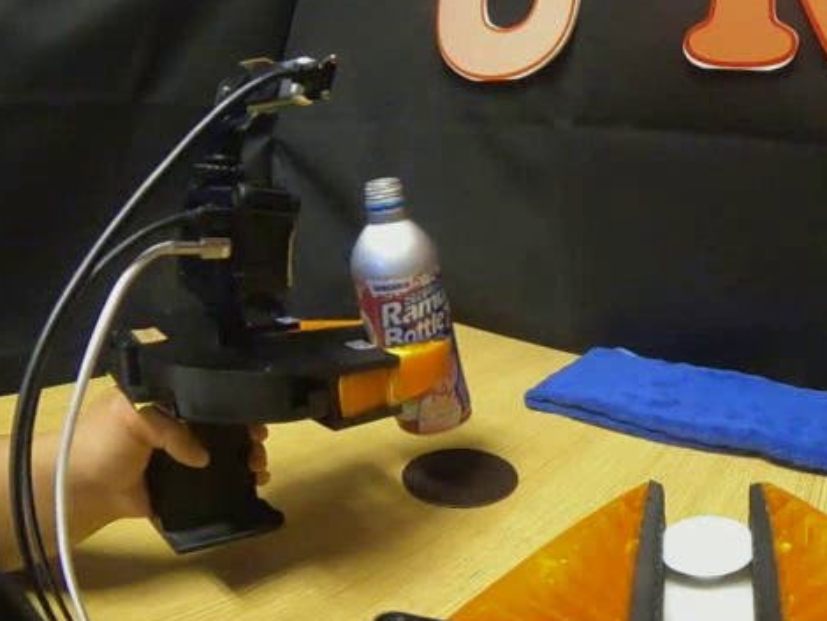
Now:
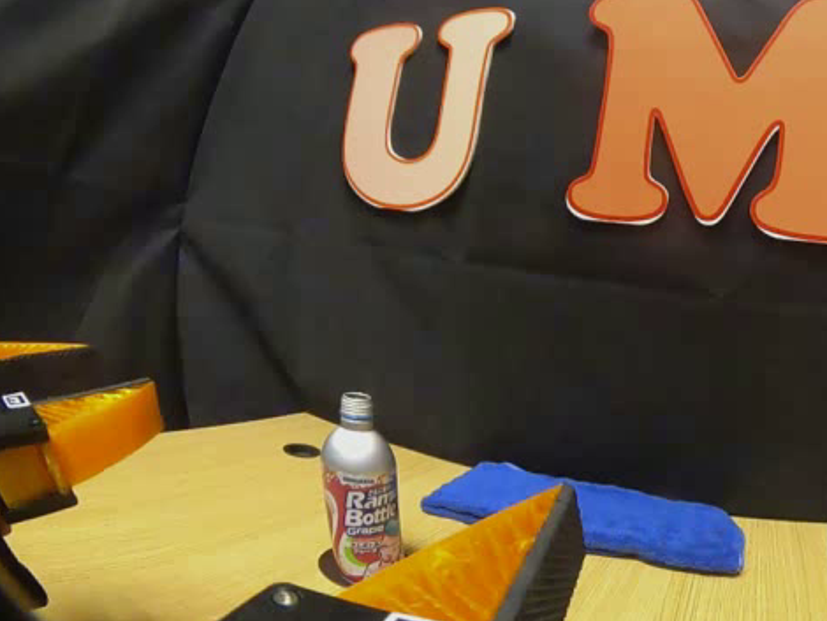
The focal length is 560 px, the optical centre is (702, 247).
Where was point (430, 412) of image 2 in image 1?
[538, 297]
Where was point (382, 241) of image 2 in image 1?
[483, 117]
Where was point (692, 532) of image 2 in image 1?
[822, 426]
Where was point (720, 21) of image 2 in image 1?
out of view
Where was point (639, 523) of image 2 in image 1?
[764, 415]
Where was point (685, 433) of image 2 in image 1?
[818, 311]
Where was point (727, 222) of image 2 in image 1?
out of view
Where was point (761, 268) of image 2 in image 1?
out of view
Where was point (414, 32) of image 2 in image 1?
out of view
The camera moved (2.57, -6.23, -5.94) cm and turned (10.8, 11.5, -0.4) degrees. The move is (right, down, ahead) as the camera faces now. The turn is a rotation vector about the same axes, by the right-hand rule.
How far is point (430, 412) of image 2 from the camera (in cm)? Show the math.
In image 1: (538, 297)
Lens distortion: too large to triangulate
Estimated depth: about 68.1 cm
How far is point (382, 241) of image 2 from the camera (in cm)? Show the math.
In image 1: (483, 117)
Lens distortion: too large to triangulate
Estimated depth: about 69.0 cm
